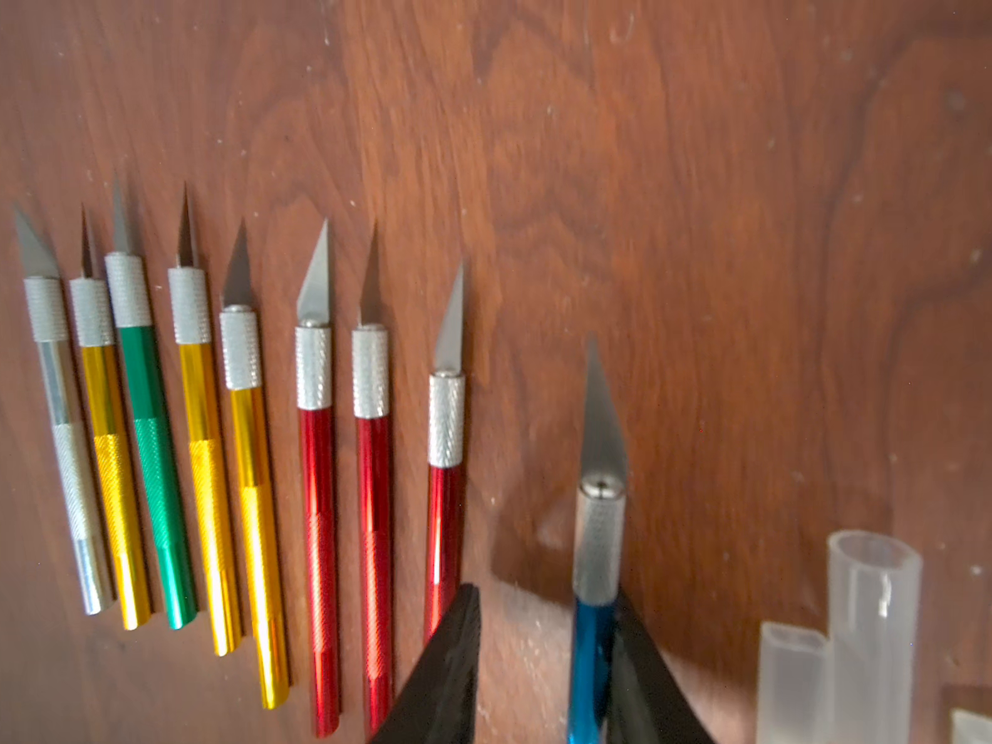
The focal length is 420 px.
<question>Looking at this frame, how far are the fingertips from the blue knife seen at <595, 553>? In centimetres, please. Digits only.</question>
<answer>1.7</answer>
